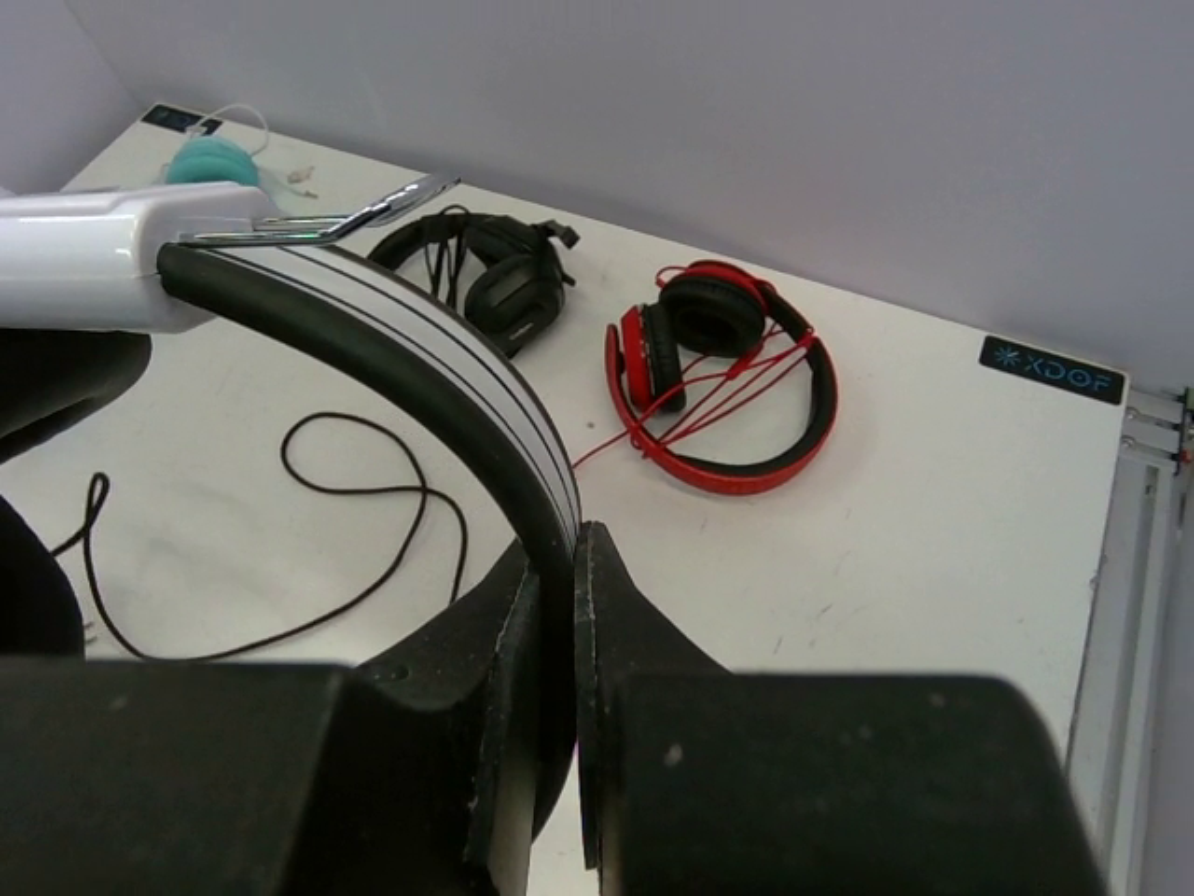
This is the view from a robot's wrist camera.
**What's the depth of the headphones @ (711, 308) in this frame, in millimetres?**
Close to 565 mm.

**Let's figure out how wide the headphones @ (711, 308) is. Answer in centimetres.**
It's about 16.9 cm across.

